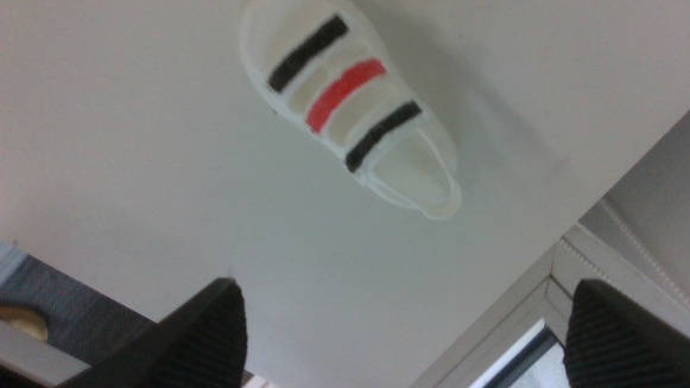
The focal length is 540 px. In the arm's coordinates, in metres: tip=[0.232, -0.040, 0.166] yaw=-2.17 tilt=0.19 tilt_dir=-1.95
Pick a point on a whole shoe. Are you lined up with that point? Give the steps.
Whole shoe: at (346, 110)
Spot straight below the gripper: (345, 165)
Offset right in the image ≈ 0.000 m
Offset up in the image ≈ 0.023 m
Image right, in the arm's axes = (cos(yaw), sin(yaw)) = (cos(-2.17), sin(-2.17)) = (-0.564, -0.826)
Image up, in the arm's axes = (-sin(yaw), cos(yaw)) = (0.826, -0.564)
Move = offset right × image right + offset up × image up = 0.000 × (-0.564, -0.826) + 0.023 × (0.826, -0.564) = (0.019, -0.013) m
New position = tip + move = (0.232, -0.040) + (0.019, -0.013) = (0.251, -0.053) m
Distance to move = √(0.019² + (-0.013)²) = 0.023 m
Lined up (within 0.02 m)? 0.023 ≥ 0.02, so no
